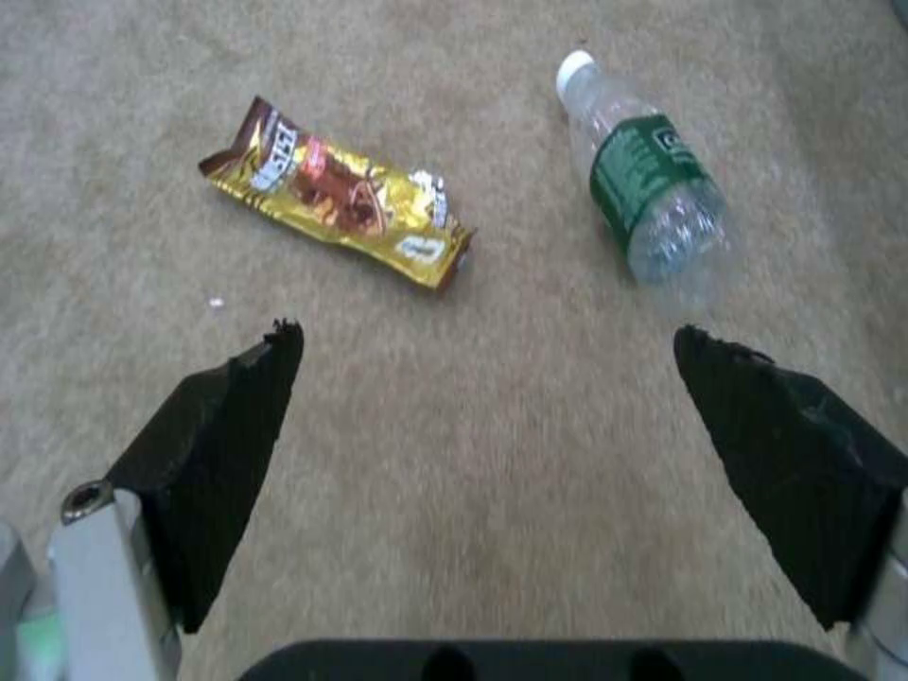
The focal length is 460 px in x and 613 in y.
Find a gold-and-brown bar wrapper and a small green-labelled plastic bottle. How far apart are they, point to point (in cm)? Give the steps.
Gold-and-brown bar wrapper: at (340, 192), depth ≈ 34.1 cm
Small green-labelled plastic bottle: at (653, 179), depth ≈ 25.5 cm
Gap in the image plane ≈ 19.5 cm
Depth gap = 34.1 - 25.5 = 8.6 cm
Straight-line distance = √(gap in the image plane² + depth gap²) = √(19.5² + 8.6²) = 21.3 cm
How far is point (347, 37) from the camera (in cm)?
43.6
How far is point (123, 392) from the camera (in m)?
0.280
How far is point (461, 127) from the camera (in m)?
0.375
